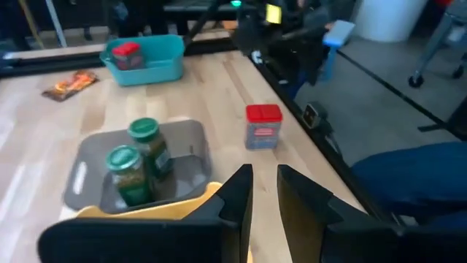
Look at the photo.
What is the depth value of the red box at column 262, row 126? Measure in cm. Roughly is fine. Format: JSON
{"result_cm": 44}

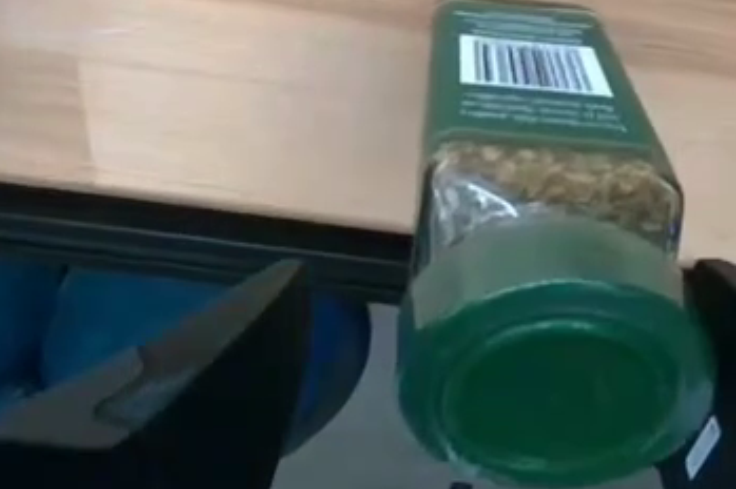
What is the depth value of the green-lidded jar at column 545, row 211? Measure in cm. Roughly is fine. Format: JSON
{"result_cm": 11}

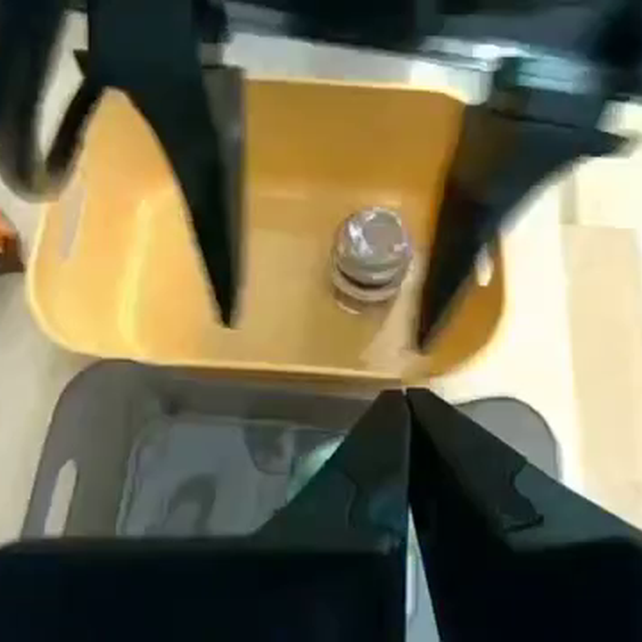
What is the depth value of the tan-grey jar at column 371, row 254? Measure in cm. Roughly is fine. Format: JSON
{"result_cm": 28}

